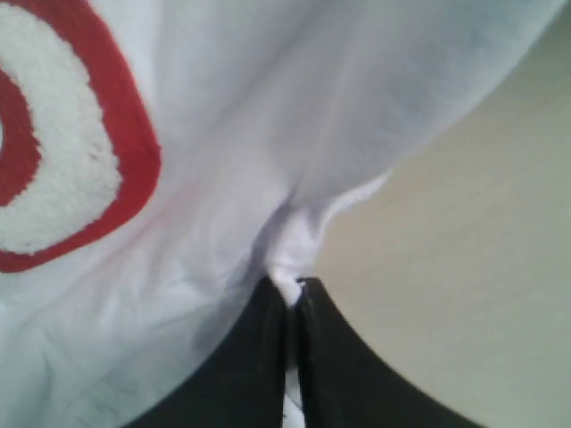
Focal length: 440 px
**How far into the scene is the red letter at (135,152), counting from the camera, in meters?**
0.110 m

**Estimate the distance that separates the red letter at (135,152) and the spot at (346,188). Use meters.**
0.054 m

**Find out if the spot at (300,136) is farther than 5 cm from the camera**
Yes

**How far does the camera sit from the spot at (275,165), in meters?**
0.114 m

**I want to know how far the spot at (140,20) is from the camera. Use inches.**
4.1 in

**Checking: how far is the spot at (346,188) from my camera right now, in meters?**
0.114 m

